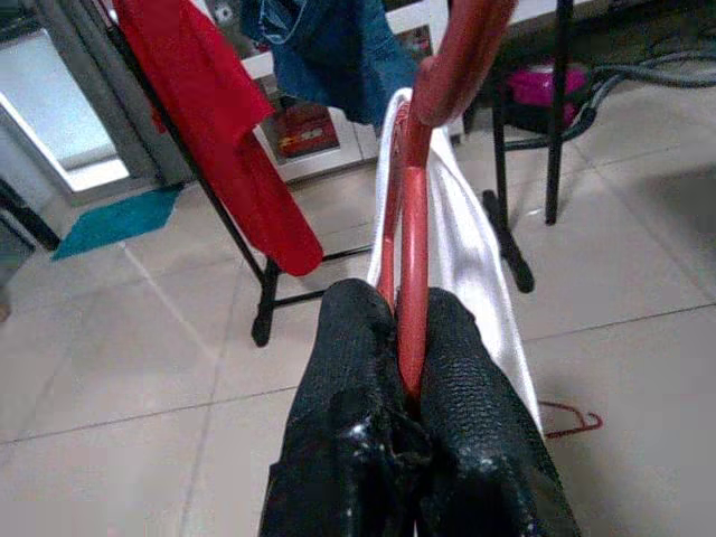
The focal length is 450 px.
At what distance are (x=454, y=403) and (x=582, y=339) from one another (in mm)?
943

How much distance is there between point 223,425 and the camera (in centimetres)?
95.8

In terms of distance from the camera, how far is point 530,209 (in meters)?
1.181

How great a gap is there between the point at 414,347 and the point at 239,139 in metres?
0.765

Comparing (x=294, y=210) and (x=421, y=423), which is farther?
(x=294, y=210)

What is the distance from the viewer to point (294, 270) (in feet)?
3.219

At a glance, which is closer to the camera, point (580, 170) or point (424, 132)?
point (424, 132)

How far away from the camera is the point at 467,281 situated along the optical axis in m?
0.153

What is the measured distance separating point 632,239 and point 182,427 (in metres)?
1.083

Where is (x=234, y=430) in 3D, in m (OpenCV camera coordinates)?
(-0.262, 0.350, 0.946)

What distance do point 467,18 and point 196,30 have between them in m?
0.723

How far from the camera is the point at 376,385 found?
0.061m

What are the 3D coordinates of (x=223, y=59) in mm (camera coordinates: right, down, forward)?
(-205, -308, 679)

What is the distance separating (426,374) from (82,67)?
1.718 meters

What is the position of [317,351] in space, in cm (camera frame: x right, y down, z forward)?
(-0.7, 1.4, 7.0)

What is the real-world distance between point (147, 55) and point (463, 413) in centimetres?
91.5

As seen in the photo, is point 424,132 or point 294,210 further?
point 294,210

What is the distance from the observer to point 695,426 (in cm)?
74.7

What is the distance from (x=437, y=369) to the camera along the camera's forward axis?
0.066 meters

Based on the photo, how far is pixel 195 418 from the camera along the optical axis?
3.225 ft

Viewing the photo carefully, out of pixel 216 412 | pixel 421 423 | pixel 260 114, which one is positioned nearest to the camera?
pixel 421 423

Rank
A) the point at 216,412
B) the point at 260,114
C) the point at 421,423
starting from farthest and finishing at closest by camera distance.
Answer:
the point at 216,412 → the point at 260,114 → the point at 421,423

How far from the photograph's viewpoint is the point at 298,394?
6.6 cm
